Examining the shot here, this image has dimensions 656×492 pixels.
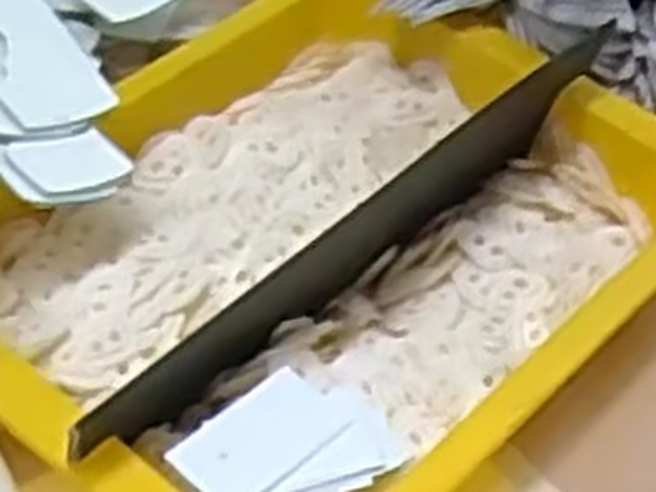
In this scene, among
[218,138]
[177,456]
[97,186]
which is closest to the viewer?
[177,456]

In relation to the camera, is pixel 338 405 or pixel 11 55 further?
pixel 11 55

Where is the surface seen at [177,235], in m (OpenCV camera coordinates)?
(-0.052, -0.004, 0.470)

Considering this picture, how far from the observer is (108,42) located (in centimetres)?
52.2

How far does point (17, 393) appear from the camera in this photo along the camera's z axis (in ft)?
1.29

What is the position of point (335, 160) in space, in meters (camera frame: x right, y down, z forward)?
(0.003, -0.032, 0.502)

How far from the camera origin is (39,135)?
1.478 ft

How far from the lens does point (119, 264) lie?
461mm

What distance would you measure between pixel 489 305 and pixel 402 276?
0.03 metres

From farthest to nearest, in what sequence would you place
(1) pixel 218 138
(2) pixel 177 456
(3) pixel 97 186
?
(1) pixel 218 138 → (3) pixel 97 186 → (2) pixel 177 456

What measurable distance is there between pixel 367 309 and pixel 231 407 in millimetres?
78

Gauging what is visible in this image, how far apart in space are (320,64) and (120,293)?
0.472 feet

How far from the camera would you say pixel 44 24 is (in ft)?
1.61

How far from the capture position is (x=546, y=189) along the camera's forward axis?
0.50 m

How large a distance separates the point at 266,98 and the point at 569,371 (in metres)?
0.18

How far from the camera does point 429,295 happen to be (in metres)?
0.47

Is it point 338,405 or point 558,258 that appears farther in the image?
point 558,258

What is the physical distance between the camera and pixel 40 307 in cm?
44.6

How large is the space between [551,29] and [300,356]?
18.0 cm

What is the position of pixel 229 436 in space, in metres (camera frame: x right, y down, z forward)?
(-0.028, 0.055, 0.392)

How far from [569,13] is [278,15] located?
0.11 meters

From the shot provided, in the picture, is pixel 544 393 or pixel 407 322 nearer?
pixel 544 393

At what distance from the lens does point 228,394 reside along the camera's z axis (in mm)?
415
